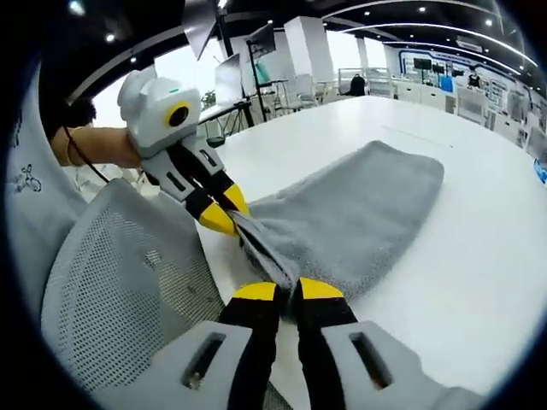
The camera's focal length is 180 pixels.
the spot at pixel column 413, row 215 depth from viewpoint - 183 mm
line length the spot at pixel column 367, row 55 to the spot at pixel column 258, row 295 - 6854 mm
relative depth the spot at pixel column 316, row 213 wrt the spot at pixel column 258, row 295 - 143 mm
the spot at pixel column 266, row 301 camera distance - 81 mm
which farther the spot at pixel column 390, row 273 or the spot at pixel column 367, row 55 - The spot at pixel column 367, row 55
